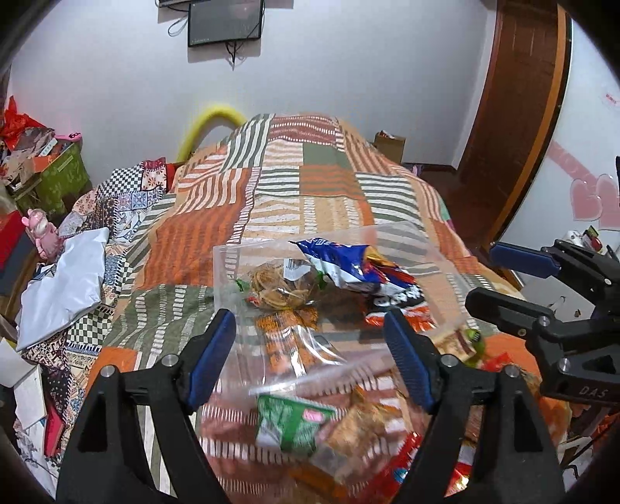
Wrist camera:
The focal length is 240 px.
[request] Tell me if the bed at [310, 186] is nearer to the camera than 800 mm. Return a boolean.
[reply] True
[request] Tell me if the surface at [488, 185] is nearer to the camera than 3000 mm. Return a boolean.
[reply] True
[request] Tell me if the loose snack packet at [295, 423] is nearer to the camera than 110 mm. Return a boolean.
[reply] False
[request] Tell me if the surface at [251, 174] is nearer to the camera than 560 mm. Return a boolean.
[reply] True
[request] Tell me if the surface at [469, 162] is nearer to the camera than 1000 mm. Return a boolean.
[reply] False
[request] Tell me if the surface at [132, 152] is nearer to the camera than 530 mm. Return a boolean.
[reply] False
